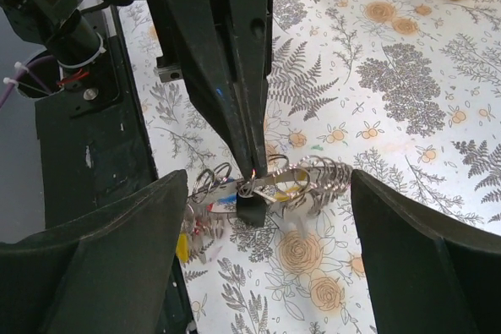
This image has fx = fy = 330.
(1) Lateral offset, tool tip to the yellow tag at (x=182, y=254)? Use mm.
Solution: Left by 81 mm.
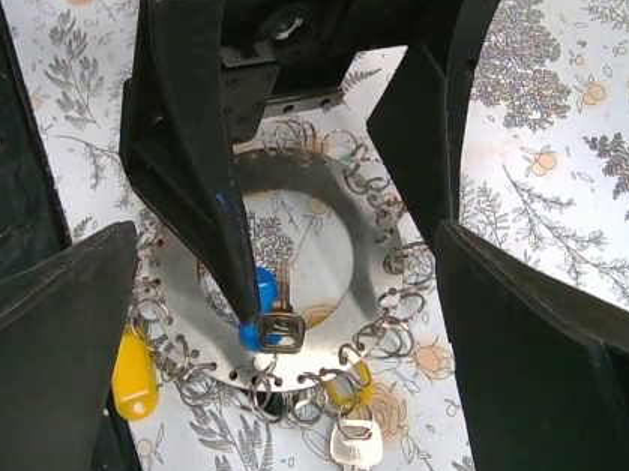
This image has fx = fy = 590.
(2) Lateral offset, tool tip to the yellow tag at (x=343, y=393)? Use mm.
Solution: Right by 28 mm.
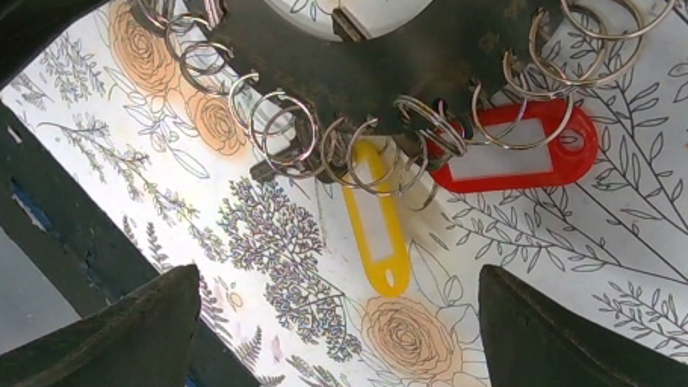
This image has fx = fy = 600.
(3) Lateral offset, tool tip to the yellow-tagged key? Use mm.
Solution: Right by 12 mm.
